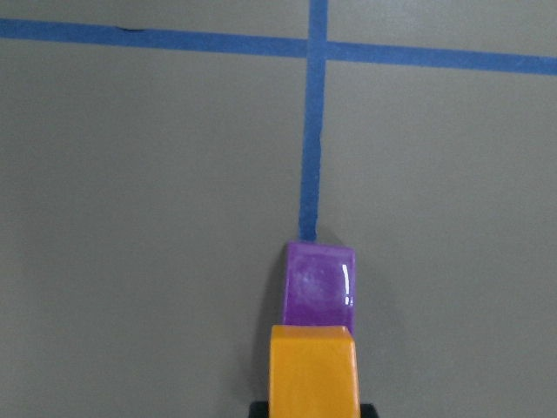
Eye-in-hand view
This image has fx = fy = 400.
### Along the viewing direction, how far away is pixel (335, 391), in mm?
145

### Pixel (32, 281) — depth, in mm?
199

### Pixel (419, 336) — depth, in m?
0.208

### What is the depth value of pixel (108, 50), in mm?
205

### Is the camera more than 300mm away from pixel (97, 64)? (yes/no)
No

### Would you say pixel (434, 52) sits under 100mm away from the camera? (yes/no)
No

